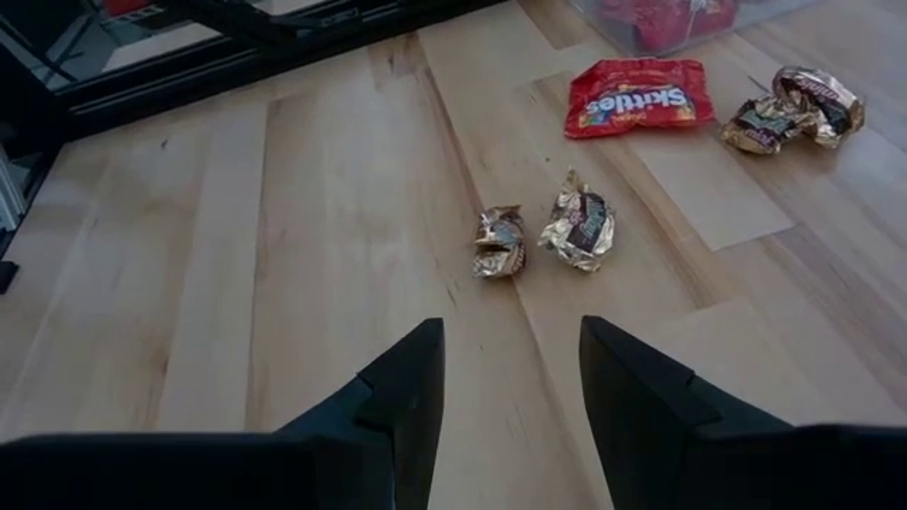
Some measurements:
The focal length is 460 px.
From this photo, how wide is the gold-and-dark wrapper at 577,234 in mm? Answer: 31
Estimate the distance from the camera to the gold-and-dark wrapper at 577,234. I need it in mm. Answer: 216
Estimate how far the gold-and-dark wrapper at 577,234 lies from the red candy packet at 646,92 in the physical scene. I need it in mm. Answer: 123
